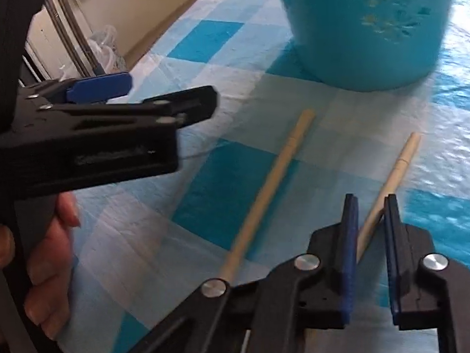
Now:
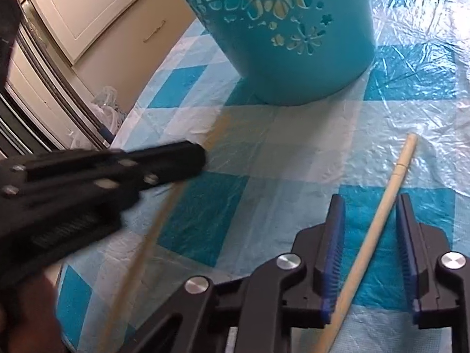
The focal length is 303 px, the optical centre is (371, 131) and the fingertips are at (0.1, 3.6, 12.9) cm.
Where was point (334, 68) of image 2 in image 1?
[410, 62]
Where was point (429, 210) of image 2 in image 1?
out of view
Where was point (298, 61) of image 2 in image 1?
[381, 47]
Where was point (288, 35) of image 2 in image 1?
[382, 17]
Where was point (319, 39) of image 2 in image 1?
[410, 29]
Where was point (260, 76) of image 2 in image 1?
[327, 52]
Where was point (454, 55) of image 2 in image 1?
out of view
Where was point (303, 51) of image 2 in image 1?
[390, 38]
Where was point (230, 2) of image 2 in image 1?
out of view
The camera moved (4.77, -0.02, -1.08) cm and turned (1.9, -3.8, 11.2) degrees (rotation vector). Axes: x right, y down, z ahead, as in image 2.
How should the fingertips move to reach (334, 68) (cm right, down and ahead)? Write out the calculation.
Match in image 1: (410, 62)
Lens distortion: small
Corrected for the turn = (410, 62) rotated by (-1.9, 3.8, -11.2) degrees = (417, 64)
Shift in x = 417 − 334 = 83 px
Pixels from centre = 417 − 371 = 46 px
Depth = (focal length × move right − pixels from centre × move ahead) / shift = (303 × 4.77 − 46 × (-1.08)) / 83 = (1445.31 − (-49.68)) / 83 = 1494.99 / 83 = 18.0 cm
Right of the camera = (x − centre x) × depth / focal length = (334 − 371) × 18.0 / 303 = -2.2 cm
Down from the camera = (y − centre y) × depth / focal length = (68 − 131) × 18.0 / 303 = -3.7 cm
From the fingertips = (right, down, depth) − fingertips = (-2.2, -3.7, 18.0) − (0.1, 3.6, 12.9) = (-2.3, -7.3, 5.1) cm
Between the fingers? no
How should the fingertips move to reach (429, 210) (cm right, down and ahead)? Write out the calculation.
Match in image 1: out of view, so can't triangulate
Depth by eye ≈ 12.7 cm
Right of the camera ≈ 2.5 cm
Down from the camera ≈ 3.5 cm
From the fingertips = (right, down, depth) − fingertips = (2.5, 3.5, 12.7) − (0.1, 3.6, 12.9) = (2.4, -0.1, -0.2) cm
Between the fingers? maybe
